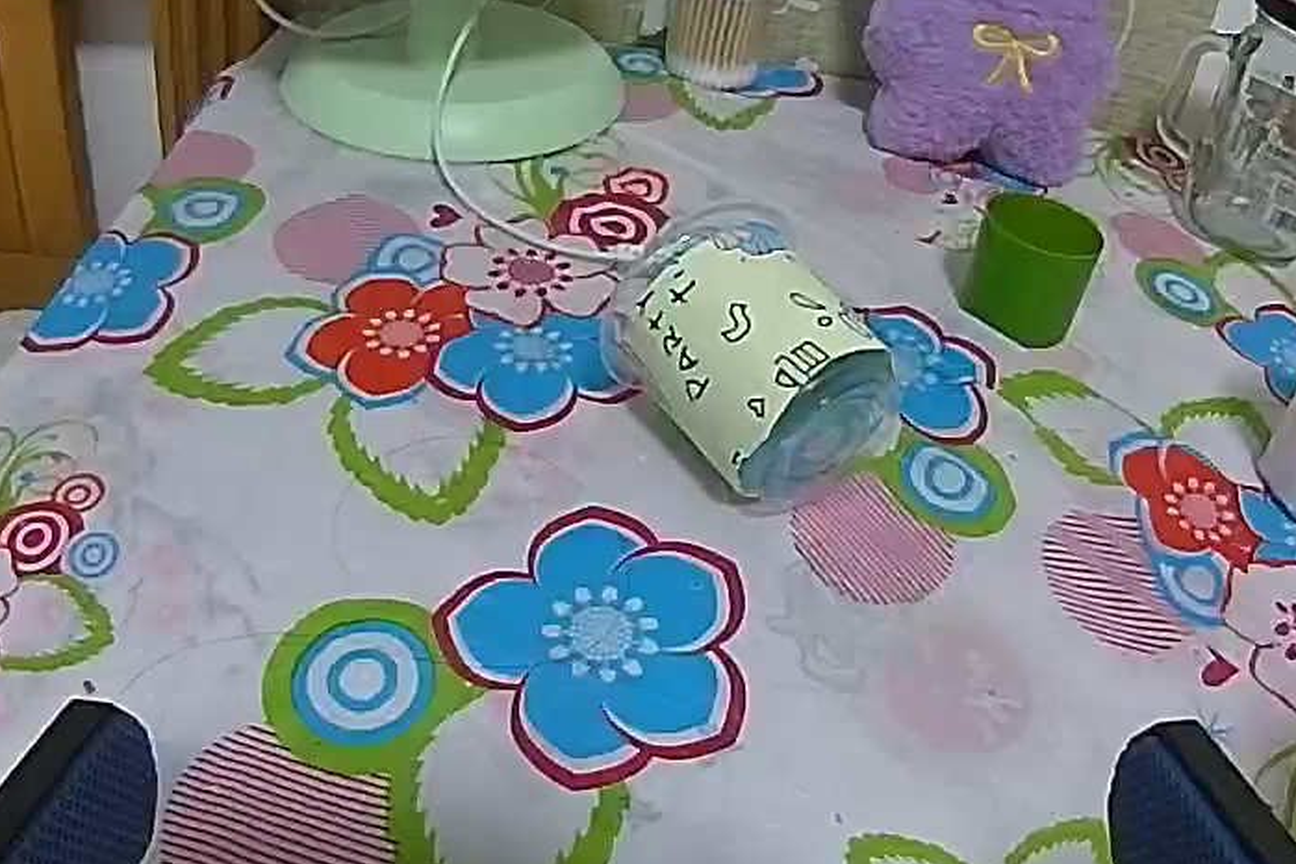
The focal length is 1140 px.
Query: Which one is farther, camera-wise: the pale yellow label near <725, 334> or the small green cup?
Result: the small green cup
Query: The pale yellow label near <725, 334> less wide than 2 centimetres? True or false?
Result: false
